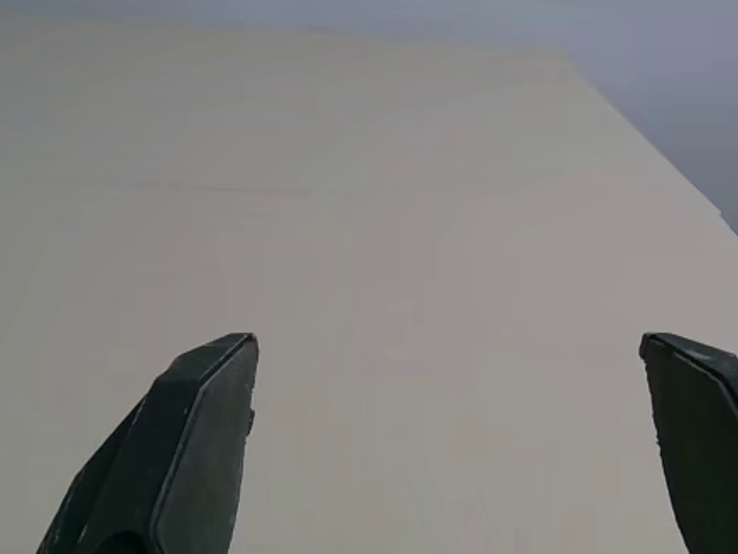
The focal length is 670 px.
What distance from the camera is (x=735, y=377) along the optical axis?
97 mm

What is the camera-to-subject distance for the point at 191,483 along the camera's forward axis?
83 millimetres

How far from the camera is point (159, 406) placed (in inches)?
3.50

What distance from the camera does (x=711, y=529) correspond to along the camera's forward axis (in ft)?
0.31

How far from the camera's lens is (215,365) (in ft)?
0.33

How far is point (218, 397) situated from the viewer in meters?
0.10
